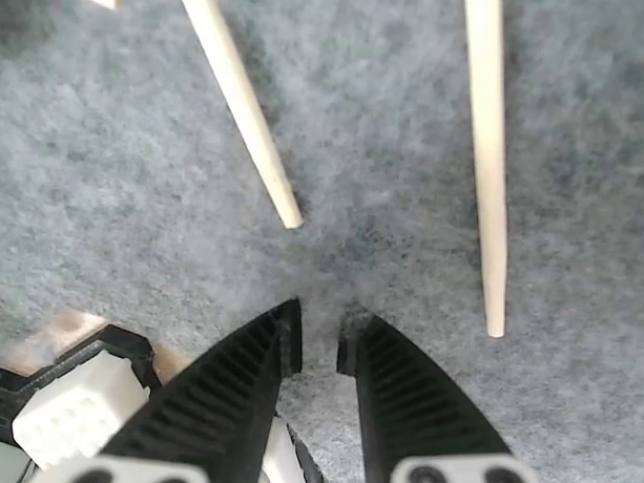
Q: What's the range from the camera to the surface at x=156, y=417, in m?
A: From the viewpoint of this photo, the surface at x=156, y=417 is 0.088 meters away.
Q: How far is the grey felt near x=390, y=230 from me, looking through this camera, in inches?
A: The grey felt near x=390, y=230 is at a depth of 4.6 inches.
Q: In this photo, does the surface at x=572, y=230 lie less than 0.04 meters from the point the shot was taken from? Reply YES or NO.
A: NO.
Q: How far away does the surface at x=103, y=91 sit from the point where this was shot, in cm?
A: The distance between the lens and the surface at x=103, y=91 is 11.0 centimeters.
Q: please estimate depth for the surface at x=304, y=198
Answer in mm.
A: From the lens, the surface at x=304, y=198 is about 115 millimeters away.
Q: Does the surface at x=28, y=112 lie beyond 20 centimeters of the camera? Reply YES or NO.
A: NO.
